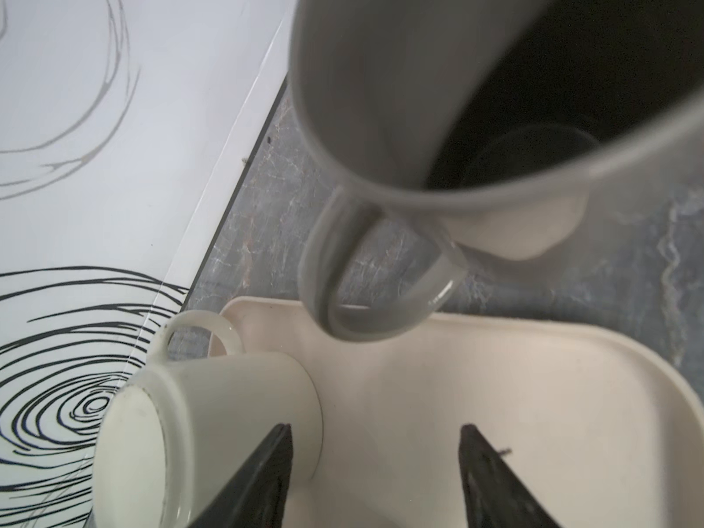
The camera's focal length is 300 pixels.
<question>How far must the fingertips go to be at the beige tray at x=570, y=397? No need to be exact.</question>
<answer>Roughly 8cm.</answer>
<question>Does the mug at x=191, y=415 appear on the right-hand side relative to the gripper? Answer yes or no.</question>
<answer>No.</answer>
